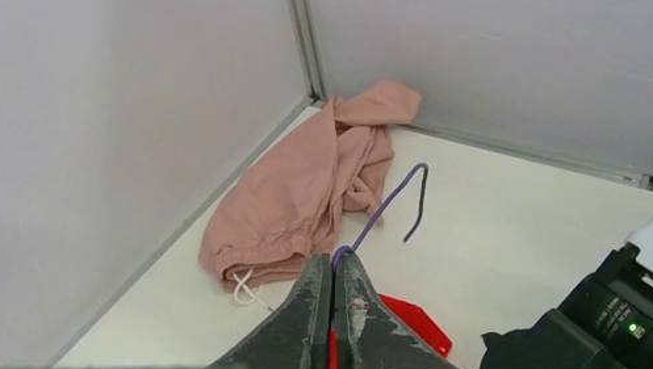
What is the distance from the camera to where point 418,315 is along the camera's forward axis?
0.670 metres

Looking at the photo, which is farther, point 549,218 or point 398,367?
point 549,218

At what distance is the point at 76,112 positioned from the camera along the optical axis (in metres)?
0.749

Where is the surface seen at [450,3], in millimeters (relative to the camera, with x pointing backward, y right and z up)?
(-904, 199, 290)

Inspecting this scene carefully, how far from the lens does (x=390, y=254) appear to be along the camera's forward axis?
0.827 m

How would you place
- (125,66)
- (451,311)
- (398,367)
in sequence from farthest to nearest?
(125,66)
(451,311)
(398,367)

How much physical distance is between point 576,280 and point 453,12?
45.5 centimetres

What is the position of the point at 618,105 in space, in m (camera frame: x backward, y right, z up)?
(-0.863, 0.452, 0.122)

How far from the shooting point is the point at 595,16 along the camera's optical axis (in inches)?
31.30

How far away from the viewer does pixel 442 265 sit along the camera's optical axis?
0.796 meters

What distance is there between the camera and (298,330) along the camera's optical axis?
0.091 m

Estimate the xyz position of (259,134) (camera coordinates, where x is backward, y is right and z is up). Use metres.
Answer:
(-1.083, -0.126, 0.094)

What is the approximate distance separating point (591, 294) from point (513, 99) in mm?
642

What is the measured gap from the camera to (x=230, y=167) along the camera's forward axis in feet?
3.404

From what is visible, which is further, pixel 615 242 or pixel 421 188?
pixel 421 188

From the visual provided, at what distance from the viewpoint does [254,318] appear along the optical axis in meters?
0.788

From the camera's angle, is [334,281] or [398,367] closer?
[398,367]

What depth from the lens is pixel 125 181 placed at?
84.4 centimetres

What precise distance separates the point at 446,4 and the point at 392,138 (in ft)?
0.806

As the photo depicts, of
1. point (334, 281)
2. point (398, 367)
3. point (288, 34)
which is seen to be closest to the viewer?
point (398, 367)

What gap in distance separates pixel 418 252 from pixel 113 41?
1.683 feet

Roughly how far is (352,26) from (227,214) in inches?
16.50

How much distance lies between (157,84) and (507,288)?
58.0 centimetres
